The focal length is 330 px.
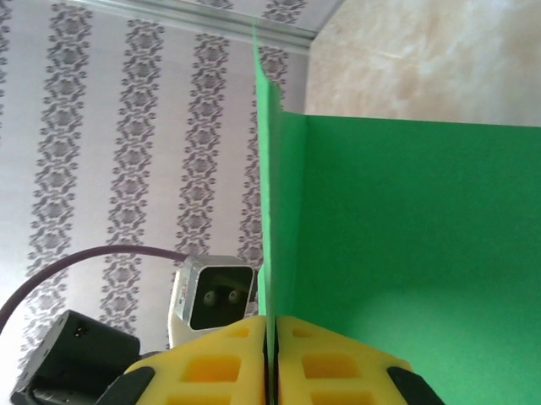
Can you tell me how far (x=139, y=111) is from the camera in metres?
0.674

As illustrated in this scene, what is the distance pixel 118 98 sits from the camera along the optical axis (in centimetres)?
66.4

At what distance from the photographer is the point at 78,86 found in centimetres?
64.4

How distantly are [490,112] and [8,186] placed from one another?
75.7 centimetres

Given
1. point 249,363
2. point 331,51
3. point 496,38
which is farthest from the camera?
point 331,51

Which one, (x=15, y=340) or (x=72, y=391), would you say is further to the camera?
(x=15, y=340)

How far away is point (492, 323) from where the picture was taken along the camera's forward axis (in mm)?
131

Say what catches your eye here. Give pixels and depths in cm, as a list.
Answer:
- folded bright green paper sheet (406, 235): 13.2 cm

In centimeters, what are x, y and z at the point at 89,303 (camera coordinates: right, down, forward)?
(-36.1, 19.4, 65.6)

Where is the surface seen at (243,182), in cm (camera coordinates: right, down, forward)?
(-5.8, -5.1, 72.8)

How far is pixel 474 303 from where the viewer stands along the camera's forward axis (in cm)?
13.1

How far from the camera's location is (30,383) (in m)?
0.205

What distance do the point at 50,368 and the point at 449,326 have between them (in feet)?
0.757

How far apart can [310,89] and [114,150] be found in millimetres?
414

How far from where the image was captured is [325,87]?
0.599 metres

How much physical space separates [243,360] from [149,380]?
0.059ft

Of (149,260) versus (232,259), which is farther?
(149,260)

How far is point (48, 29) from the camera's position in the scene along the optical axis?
62.8cm
